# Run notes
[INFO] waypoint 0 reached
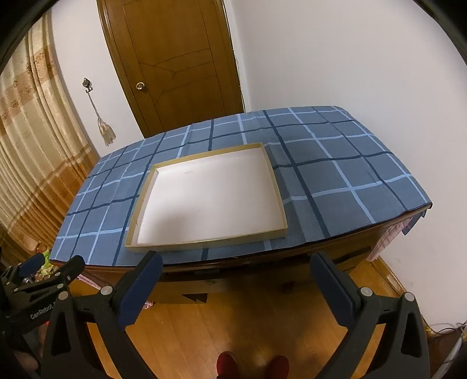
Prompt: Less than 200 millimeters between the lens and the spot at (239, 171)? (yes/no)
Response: no

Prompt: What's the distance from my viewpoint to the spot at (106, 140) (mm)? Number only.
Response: 1224

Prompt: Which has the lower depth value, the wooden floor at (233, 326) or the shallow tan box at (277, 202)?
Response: shallow tan box

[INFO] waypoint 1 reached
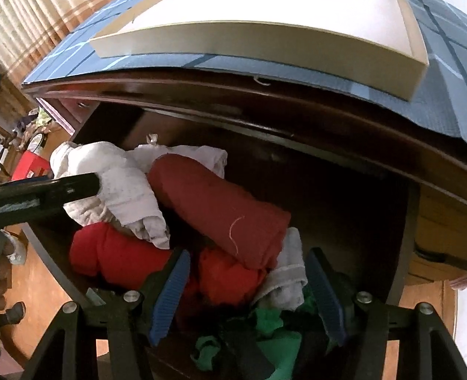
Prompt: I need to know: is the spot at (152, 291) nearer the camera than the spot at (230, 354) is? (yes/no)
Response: yes

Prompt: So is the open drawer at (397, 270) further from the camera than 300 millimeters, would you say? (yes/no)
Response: no

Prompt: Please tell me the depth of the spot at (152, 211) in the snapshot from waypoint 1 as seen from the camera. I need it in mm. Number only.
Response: 204

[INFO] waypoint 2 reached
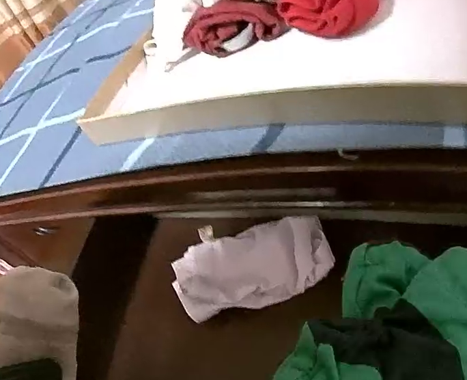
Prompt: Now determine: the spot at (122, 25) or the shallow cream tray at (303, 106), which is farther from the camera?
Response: spot at (122, 25)

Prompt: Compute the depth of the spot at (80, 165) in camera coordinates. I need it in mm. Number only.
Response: 331

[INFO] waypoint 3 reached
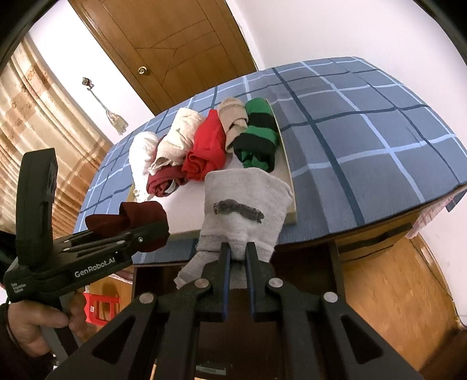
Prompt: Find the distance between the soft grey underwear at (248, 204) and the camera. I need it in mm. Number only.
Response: 123

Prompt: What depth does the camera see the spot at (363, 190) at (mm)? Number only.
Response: 178

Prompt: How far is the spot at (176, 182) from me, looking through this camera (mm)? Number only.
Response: 304

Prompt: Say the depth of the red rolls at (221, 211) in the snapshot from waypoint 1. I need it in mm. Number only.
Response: 183

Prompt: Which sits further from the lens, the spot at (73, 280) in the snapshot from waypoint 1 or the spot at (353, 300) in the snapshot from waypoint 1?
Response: spot at (73, 280) in the snapshot from waypoint 1

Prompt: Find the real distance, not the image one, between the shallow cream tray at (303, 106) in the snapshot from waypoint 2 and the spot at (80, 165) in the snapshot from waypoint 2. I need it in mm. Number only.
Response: 191

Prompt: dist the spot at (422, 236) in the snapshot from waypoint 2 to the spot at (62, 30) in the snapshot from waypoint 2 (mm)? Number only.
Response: 714

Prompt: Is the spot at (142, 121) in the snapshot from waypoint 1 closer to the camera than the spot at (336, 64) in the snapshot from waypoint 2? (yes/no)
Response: no

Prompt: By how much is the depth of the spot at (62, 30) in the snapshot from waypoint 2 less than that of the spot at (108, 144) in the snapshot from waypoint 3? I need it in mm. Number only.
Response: 422

